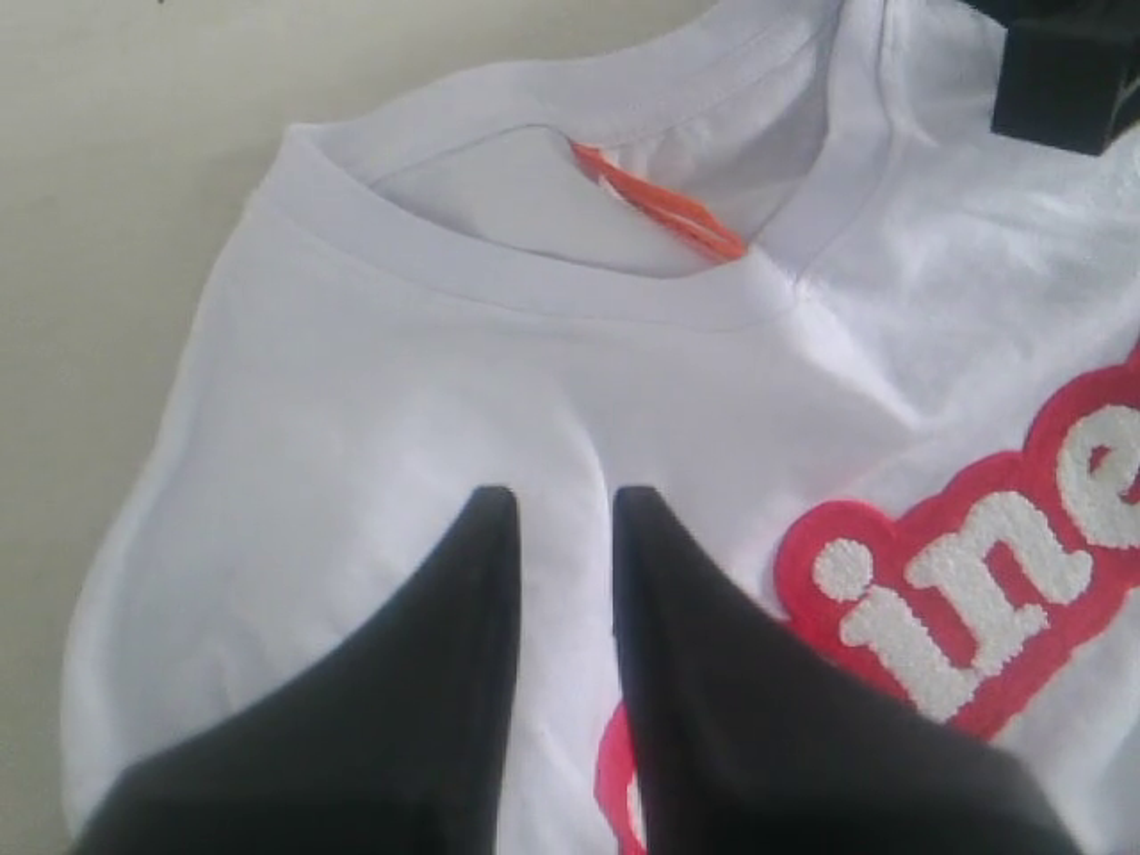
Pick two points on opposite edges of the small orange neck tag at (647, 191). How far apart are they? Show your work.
True size ≈ 5.4 cm
Edges: (578, 142), (740, 256)
Size in the image = √((740 - 578)² + (256 - 142)²) = 198 px
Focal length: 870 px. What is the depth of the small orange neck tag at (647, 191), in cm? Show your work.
Distance from the camera = focal length · true size / size in the image = 870 · 5.4 / 198 = 23.7 cm
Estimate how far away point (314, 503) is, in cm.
21.2
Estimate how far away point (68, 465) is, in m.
0.208
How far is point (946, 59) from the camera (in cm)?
26.2
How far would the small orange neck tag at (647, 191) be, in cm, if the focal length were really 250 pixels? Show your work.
Distance from the camera = focal length · true size / size in the image = 250 · 5.4 / 198 = 6.8 cm
